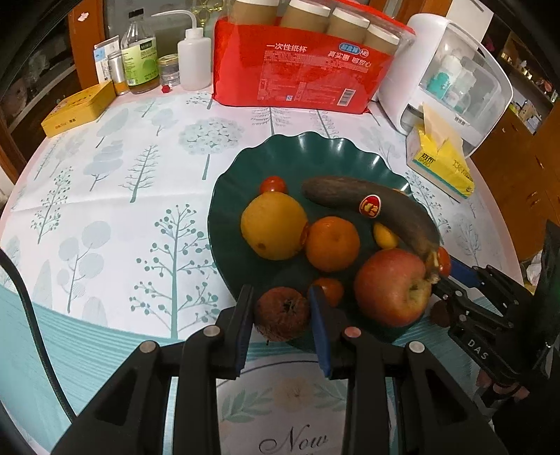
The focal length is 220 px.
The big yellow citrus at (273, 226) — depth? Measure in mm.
Roughly 148 mm from the viewpoint.
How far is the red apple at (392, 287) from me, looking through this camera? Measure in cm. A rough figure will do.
It's 13 cm away.
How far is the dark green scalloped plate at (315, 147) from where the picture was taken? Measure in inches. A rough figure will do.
10 in.
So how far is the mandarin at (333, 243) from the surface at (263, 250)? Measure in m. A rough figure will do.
Best guess: 0.05 m.
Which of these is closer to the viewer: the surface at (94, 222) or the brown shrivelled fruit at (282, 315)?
The brown shrivelled fruit at (282, 315) is the nearer one.
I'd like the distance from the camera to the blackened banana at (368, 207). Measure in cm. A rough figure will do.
Estimated at 18 cm.
